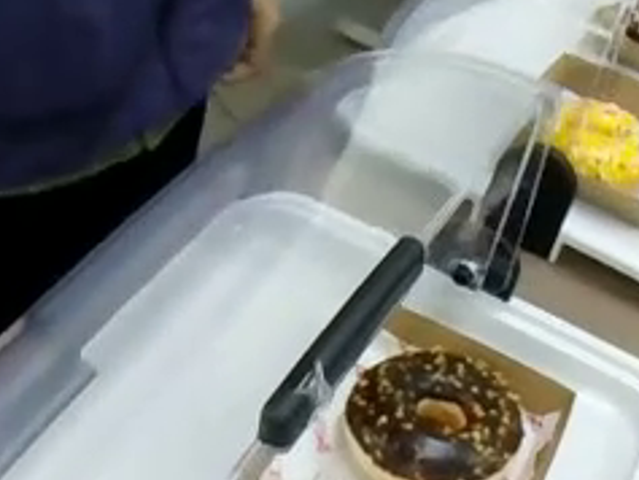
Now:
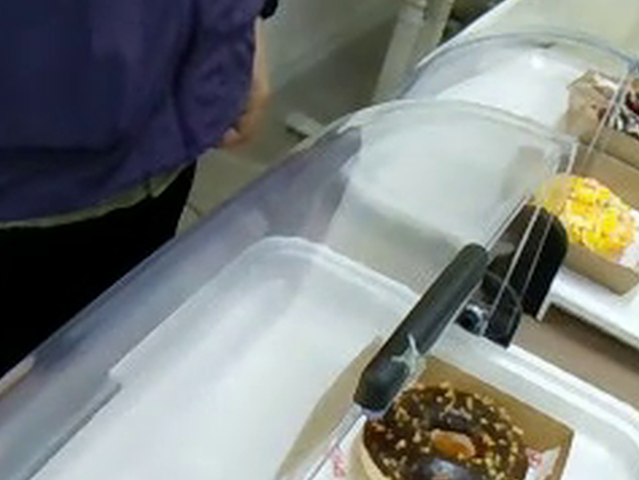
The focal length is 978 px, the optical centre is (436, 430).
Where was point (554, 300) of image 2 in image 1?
[565, 241]
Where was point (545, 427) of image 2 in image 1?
[545, 389]
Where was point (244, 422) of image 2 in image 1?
[226, 396]
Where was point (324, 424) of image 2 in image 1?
hidden
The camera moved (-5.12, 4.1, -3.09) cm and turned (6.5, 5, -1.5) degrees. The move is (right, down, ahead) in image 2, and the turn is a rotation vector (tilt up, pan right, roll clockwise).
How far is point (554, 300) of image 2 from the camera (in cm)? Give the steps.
In image 1: (565, 241)
Lens distortion: small
With the camera's turn undone = (565, 241) rotated by (-6.5, -5, 1.5) degrees = (481, 357)
Shift in x = 481 - 554 = -73 px
Pixels from centre = 481 - 436 = 45 px
Depth = (focal length * move right - pixels from centre * move ahead) / shift = (978 * (-5.12) - 45 * (-3.09)) / (-73) = (-5007.36 - (-139.05)) / (-73) = -4868.31 / (-73) = 66.7 cm
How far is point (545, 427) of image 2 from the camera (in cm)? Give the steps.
In image 1: (545, 389)
Lens distortion: small
With the camera's turn undone = (545, 389) rotated by (-6.5, -5, 1.5) degrees = (459, 502)
Shift in x = 459 - 545 = -86 px
Pixels from centre = 459 - 436 = 23 px
Depth = (focal length * move right - pixels from centre * move ahead) / shift = (978 * (-5.12) - 23 * (-3.09)) / (-86) = (-5007.36 - (-71.07)) / (-86) = -4936.29 / (-86) = 57.4 cm
